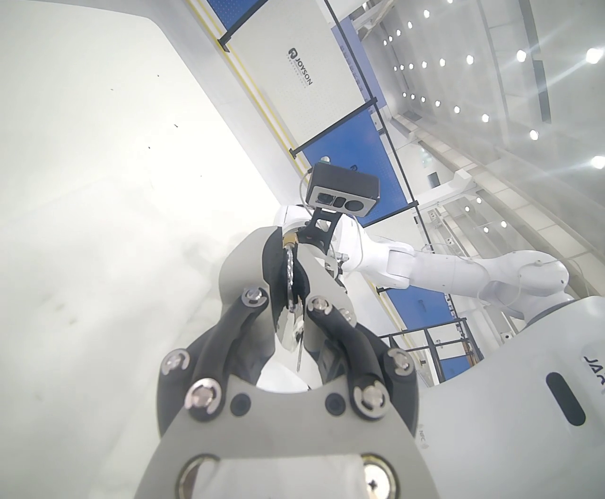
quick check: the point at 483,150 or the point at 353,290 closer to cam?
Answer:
point at 353,290
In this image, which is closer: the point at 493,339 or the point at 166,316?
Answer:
point at 166,316
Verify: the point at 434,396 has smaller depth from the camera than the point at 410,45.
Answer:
Yes.
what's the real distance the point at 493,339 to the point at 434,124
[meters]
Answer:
5.99
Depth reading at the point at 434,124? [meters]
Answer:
6.50
